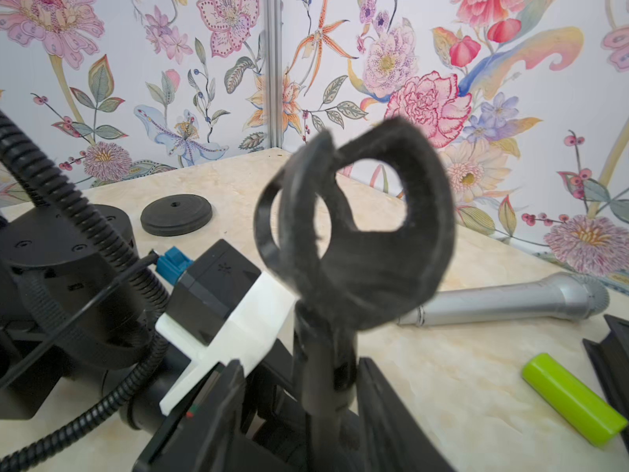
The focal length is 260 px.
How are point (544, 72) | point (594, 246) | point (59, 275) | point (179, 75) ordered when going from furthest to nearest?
1. point (179, 75)
2. point (594, 246)
3. point (544, 72)
4. point (59, 275)

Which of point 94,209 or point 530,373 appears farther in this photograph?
point 530,373

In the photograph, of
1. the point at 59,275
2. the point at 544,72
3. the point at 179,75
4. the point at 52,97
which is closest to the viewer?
the point at 59,275

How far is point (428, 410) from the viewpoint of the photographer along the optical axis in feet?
0.77

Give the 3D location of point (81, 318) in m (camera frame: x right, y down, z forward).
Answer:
(-0.113, 0.037, 0.123)

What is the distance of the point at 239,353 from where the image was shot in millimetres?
105

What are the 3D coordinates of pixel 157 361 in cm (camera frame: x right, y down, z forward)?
(-9.2, 6.8, 15.2)

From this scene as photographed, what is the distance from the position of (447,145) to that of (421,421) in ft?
1.41

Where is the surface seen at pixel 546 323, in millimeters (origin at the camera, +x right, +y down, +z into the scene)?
(262, 92, 319)

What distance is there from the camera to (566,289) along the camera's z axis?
305 mm

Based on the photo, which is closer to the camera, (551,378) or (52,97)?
(551,378)

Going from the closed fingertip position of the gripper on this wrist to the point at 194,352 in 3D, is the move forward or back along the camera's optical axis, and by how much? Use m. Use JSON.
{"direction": "forward", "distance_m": 0.021}

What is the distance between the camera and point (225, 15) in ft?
1.98

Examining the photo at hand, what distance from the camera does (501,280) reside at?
375 mm

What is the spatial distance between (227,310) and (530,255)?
0.53 m

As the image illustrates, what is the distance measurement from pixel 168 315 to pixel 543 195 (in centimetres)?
52.5

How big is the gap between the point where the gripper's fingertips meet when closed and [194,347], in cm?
5.4

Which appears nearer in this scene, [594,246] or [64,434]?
[64,434]

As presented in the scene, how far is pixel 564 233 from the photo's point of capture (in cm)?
42.3

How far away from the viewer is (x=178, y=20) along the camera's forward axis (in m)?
0.55

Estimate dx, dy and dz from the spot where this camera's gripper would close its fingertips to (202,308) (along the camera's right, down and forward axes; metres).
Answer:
(-0.041, -0.020, 0.008)

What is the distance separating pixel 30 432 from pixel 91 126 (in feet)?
1.78

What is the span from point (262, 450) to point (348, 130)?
61.7 centimetres

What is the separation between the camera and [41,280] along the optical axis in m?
0.12

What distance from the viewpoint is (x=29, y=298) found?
0.12 metres

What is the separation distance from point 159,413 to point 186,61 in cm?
68.1

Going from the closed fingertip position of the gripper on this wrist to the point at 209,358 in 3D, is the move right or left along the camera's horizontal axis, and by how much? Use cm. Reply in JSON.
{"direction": "left", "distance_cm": 4.0}
